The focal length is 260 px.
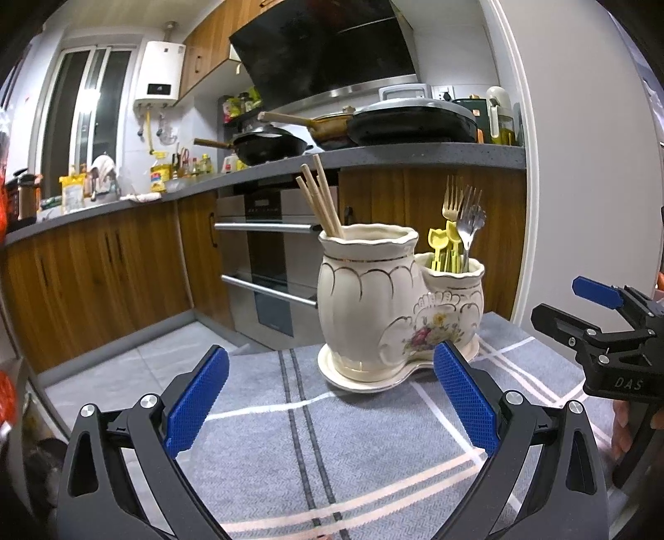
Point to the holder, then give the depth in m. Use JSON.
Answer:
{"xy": [386, 316], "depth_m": 0.192}

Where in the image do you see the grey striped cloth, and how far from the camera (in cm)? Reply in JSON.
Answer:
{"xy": [299, 457], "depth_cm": 16.3}

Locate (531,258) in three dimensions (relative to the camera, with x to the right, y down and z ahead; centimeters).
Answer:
(31.7, -2.4, 31.4)

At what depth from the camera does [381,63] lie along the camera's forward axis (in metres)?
0.81

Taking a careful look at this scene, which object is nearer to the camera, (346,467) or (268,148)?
(346,467)

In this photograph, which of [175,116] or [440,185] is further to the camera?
[175,116]

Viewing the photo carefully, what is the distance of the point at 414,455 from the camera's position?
0.16 m

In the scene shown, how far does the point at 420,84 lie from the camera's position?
1.484 feet

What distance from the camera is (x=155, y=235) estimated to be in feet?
3.67

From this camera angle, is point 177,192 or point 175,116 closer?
point 177,192

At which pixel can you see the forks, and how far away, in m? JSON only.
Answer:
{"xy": [450, 212], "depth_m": 0.288}

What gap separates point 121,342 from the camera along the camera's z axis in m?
1.00

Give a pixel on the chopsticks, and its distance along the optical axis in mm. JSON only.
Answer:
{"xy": [322, 200], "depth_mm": 195}

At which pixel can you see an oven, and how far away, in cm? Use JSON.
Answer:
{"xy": [266, 266], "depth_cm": 85.1}

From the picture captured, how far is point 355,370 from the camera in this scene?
8.86 inches

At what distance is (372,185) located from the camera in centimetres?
55.8

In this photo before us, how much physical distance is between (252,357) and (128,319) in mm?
1245

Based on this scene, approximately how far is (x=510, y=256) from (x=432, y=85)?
0.88 m

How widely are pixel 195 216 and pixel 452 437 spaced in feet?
4.12

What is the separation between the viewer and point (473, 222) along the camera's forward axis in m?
0.26

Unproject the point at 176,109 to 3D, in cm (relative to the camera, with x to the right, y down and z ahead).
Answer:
(-120.1, -127.2, 138.7)

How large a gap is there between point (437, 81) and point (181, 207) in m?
1.38
